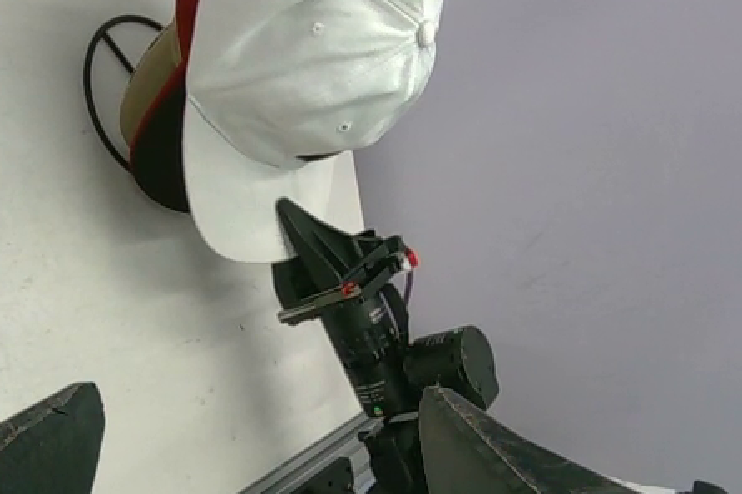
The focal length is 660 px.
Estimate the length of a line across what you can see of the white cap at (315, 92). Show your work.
True size ≈ 15.4 cm
Edges: (187, 92), (421, 92)
Size in pixels = 421 − 187 = 234 px
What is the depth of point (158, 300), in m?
0.56
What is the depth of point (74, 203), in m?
0.49
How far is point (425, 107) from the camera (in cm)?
82.0
